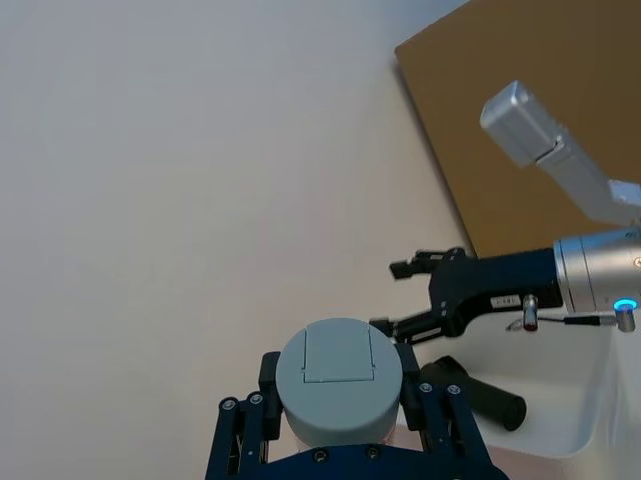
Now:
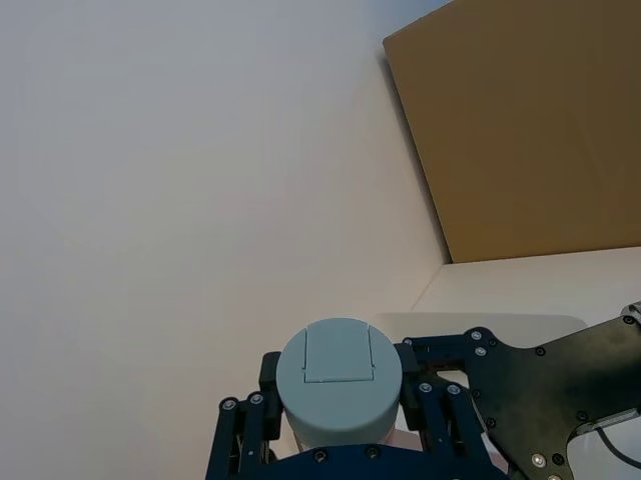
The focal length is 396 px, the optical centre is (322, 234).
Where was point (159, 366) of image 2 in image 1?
[206, 381]
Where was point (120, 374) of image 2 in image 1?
[172, 390]
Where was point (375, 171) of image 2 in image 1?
[395, 179]
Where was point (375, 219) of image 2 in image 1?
[397, 226]
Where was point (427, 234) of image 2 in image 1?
[451, 235]
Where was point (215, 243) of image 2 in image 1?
[248, 264]
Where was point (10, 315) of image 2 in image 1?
[77, 343]
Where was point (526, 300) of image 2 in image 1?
hidden
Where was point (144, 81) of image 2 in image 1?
[175, 121]
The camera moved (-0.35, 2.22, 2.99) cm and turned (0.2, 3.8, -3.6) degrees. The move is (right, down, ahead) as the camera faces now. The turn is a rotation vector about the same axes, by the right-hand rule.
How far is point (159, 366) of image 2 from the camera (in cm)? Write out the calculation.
Match in image 1: (206, 381)
Lens distortion: small
Without the rotation = (206, 381) rotated by (-0.2, -3.8, 3.6) degrees = (167, 377)
Disparity in y = 377 - 366 = 11 px
Pixels from centre = 377 - 234 = 143 px
Depth = (focal length · move down - pixels from centre · move ahead) / disparity = (396 · 2.22 - 143 · 2.99) / 11 = (879.12 - 427.57) / 11 = 451.55 / 11 = 41.1 cm
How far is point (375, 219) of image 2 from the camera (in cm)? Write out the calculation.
Match in image 1: (397, 226)
Lens distortion: small
Without the rotation = (397, 226) rotated by (-0.2, -3.8, 3.6) degrees = (370, 231)
Disparity in y = 231 - 219 = 12 px
Pixels from centre = 231 - 234 = -3 px
Depth = (focal length · move down - pixels from centre · move ahead) / disparity = (396 · 2.22 - (-3) · 2.99) / 12 = (879.12 - (-8.97)) / 12 = 888.09 / 12 = 74.0 cm
